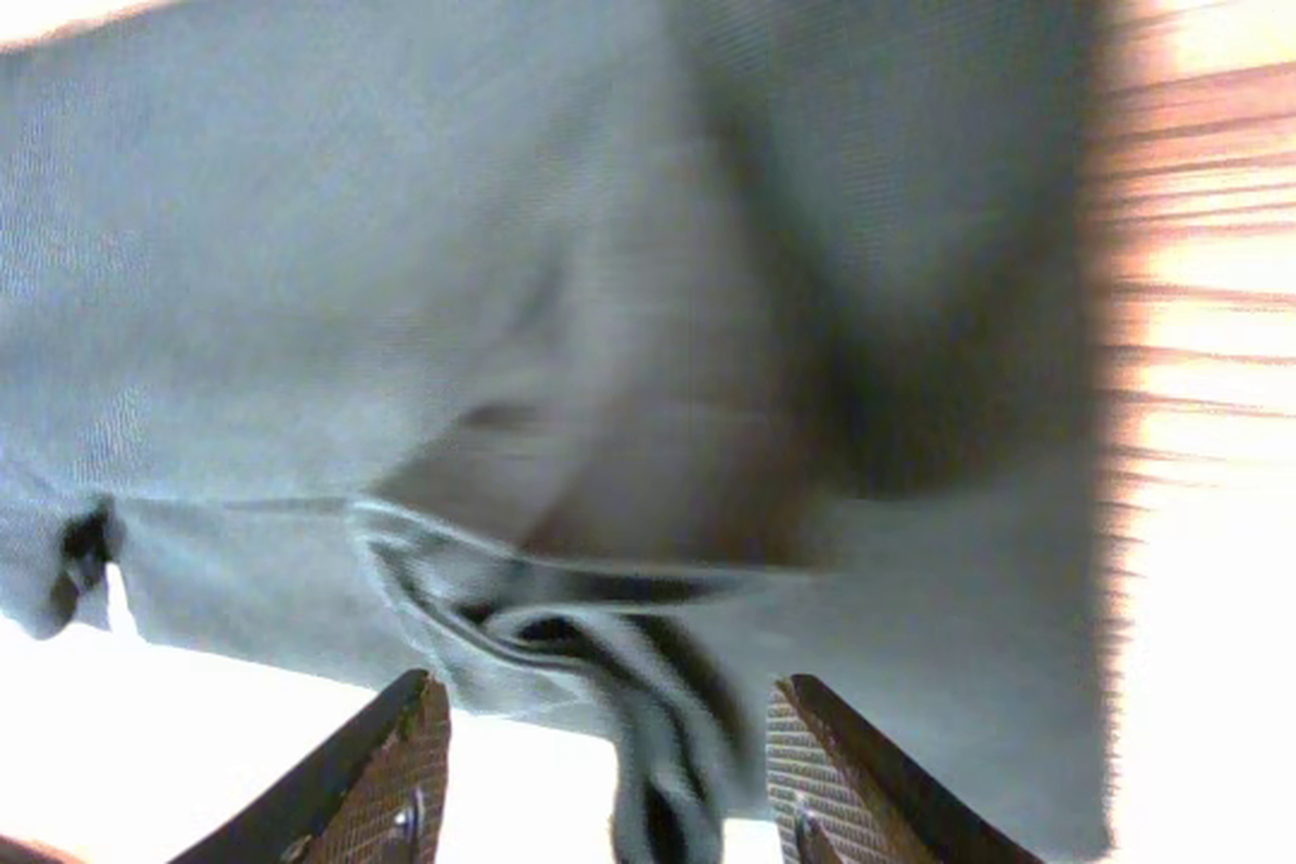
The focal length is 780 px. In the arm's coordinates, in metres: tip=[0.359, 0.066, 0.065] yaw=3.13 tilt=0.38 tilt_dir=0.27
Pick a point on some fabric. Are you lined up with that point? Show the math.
Fabric: at (519, 322)
Where the gripper would land: (722, 468)
Error right in the image: about -0.043 m
Error up in the image: about 0.019 m
Image right, in the arm's axes = (cos(yaw), sin(yaw)) = (cos(3.13), sin(3.13)) = (-1.000, 0.012)
Image up, in the arm's axes = (-sin(yaw), cos(yaw)) = (-0.012, -1.000)
Move = error right * image right + error up * image up = -0.043 * (-1.000, 0.012) + 0.019 * (-0.012, -1.000) = (0.043, -0.020) m
Goal = tip + move = (0.359, 0.066) + (0.043, -0.020) = (0.402, 0.046) m
Length of the move = sqrt(0.043^2 + (-0.020)^2) = 0.047 m
Lined up (within 0.02 m)? 0.047 >= 0.02, so no
